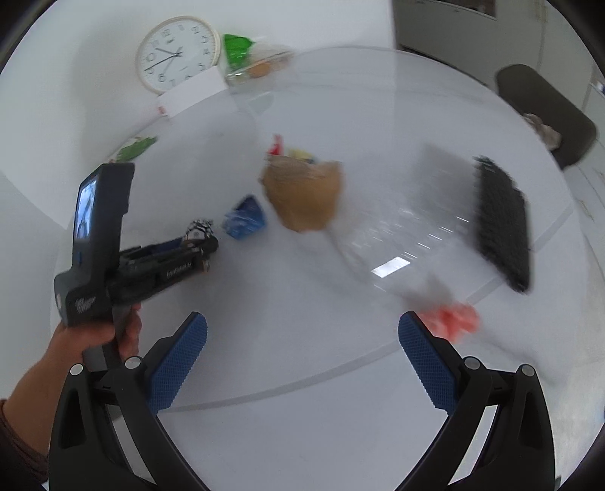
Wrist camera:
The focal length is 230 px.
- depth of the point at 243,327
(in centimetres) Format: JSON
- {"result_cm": 21.4}
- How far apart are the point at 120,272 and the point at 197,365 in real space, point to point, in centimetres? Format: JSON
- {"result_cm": 13.3}
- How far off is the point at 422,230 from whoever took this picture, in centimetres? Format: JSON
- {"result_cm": 22.0}
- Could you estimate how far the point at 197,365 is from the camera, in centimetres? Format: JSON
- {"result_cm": 20.4}
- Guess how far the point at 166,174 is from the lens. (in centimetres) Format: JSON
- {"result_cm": 37.4}
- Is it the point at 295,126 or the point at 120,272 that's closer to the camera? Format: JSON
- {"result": "point at 120,272"}
